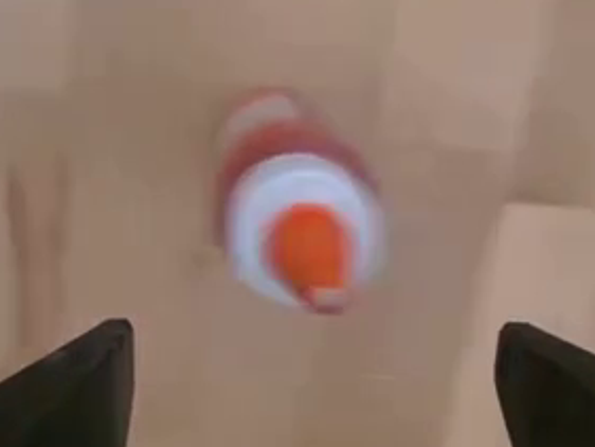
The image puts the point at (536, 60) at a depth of 8.8 inches.
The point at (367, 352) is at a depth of 9.7 inches.
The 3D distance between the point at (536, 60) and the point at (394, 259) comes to 3.1 inches.
